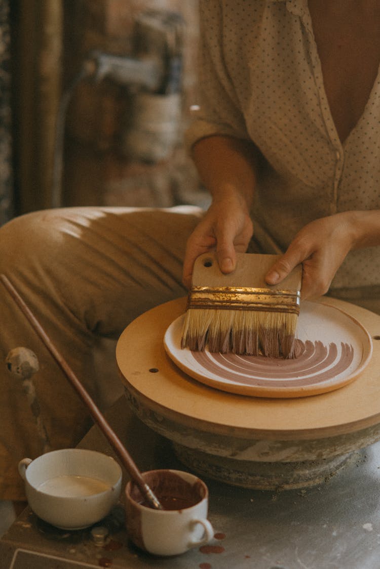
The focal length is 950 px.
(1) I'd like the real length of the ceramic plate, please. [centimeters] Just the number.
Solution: 20.9
